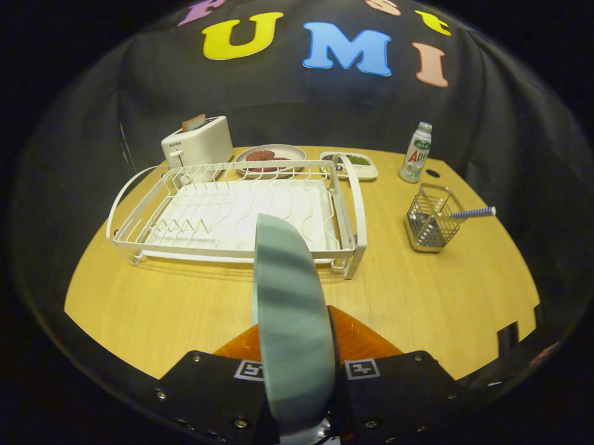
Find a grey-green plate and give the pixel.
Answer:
(291, 321)

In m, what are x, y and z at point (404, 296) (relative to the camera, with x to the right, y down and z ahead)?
(0.153, 0.121, 0.242)

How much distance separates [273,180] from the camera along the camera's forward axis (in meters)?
0.486

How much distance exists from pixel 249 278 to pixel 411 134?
0.922 m

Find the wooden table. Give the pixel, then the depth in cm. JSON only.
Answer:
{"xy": [158, 303], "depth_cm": 23.4}

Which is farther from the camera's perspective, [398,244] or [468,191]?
[468,191]

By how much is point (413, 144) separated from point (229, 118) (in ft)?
2.221

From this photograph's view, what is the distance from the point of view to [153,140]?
0.705 m

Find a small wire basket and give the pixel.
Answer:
[430, 222]

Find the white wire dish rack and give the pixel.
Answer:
[238,213]

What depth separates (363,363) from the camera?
5.9 centimetres

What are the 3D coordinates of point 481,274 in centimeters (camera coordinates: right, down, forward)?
(34.3, 10.8, 25.0)

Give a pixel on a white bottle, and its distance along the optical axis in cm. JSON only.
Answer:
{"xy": [416, 153], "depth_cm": 43.2}

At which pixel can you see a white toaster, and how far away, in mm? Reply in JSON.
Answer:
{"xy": [198, 145], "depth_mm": 406}

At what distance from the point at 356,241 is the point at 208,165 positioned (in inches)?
15.37

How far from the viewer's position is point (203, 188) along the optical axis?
471 mm

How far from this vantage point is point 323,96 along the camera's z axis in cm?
64.2

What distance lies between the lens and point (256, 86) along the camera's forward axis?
59.7cm

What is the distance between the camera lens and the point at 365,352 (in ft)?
0.232

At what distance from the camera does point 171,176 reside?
41.7 centimetres

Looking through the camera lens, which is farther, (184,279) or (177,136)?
(177,136)

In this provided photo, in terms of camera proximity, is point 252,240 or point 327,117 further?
point 327,117

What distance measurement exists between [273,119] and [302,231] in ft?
2.016
